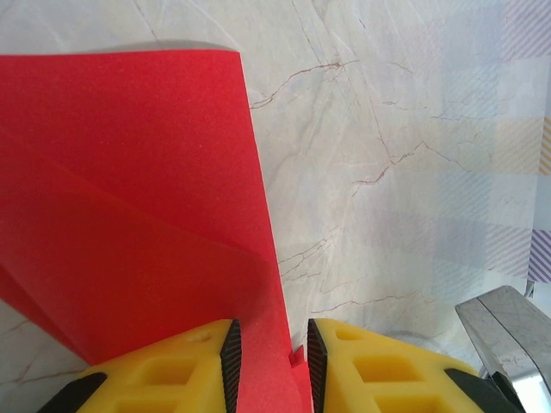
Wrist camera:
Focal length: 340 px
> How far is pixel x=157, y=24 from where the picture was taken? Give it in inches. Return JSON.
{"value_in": 2.9}
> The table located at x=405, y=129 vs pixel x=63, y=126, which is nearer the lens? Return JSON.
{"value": "pixel x=63, y=126"}
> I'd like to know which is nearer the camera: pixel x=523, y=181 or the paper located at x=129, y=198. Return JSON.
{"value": "paper located at x=129, y=198"}
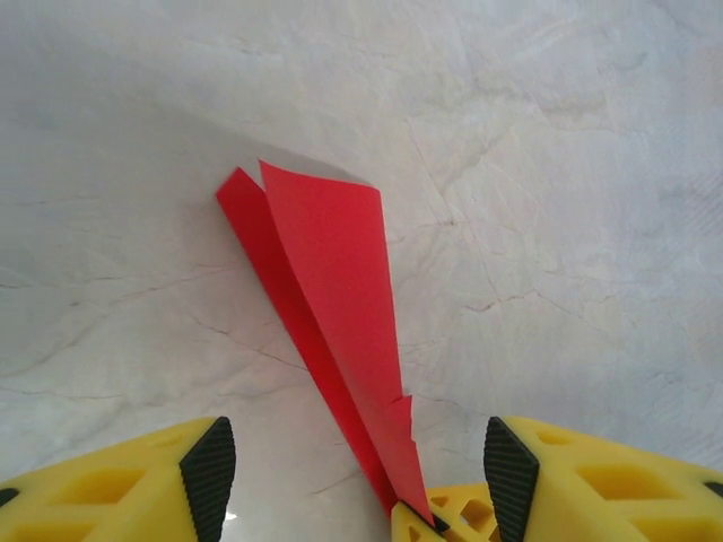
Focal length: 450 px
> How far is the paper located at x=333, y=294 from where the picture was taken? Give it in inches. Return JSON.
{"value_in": 7.2}
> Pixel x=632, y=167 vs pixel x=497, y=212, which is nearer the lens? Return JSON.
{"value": "pixel x=497, y=212"}
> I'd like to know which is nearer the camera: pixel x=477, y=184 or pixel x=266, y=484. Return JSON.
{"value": "pixel x=266, y=484"}
